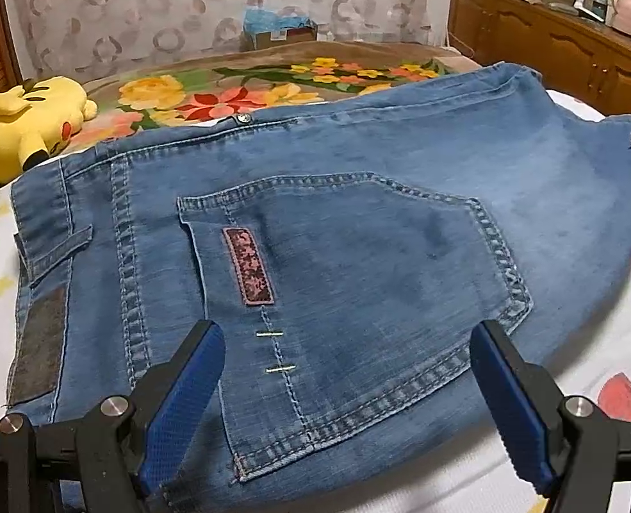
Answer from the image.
Q1. What's the z-distance of the spot at pixel (214, 67) from the camera?
A1. about 113.0 cm

Q2. Find the distance between the spot at pixel (260, 59) and the camera.
A2. about 115.7 cm

Q3. Estimate how far from the lens the spot at pixel (114, 132) is.
A3. about 83.3 cm

Q4. What's the depth of the spot at pixel (393, 68) in this frame?
A4. about 113.9 cm

Q5. Pick the nearer of the spot at pixel (156, 55) and the spot at pixel (463, 297).
A5. the spot at pixel (463, 297)

